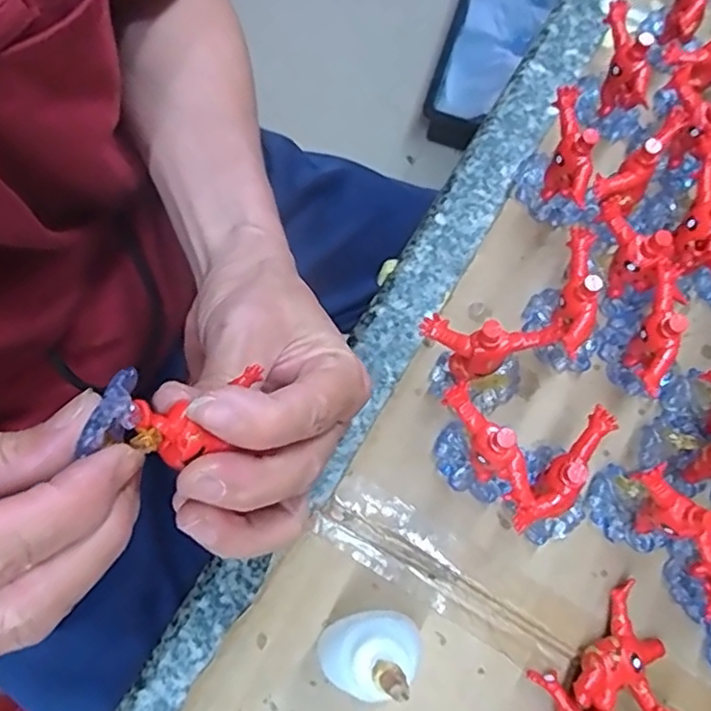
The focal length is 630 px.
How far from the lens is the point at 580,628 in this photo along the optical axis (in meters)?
0.244

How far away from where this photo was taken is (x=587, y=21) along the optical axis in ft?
1.145

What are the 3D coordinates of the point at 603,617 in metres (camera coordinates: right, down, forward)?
(0.096, 0.101, 0.246)

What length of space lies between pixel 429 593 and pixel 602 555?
0.235 feet

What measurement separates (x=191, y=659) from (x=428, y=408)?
134mm

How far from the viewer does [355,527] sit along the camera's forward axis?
0.251m

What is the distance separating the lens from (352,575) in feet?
0.803

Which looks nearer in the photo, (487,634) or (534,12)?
(487,634)

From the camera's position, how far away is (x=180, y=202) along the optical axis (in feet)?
0.928

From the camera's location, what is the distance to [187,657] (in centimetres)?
23.9

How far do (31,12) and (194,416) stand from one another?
0.450 ft

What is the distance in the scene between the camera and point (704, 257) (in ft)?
0.826

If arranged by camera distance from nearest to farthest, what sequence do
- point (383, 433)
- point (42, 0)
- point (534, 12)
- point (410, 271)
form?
point (42, 0), point (383, 433), point (410, 271), point (534, 12)

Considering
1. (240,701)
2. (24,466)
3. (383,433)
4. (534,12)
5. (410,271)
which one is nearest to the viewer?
(24,466)

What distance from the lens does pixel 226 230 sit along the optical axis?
0.268 meters

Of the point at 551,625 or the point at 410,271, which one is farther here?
the point at 410,271

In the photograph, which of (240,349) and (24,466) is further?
(240,349)

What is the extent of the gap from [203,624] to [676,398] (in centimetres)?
21.5

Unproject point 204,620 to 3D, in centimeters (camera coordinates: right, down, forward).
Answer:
(-5.8, 10.2, 24.3)

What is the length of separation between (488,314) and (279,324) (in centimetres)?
10.7

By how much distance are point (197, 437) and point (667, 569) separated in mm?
196

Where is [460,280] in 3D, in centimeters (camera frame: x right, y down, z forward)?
(4.9, -3.5, 29.3)

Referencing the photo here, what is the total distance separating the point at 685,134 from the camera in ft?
0.952
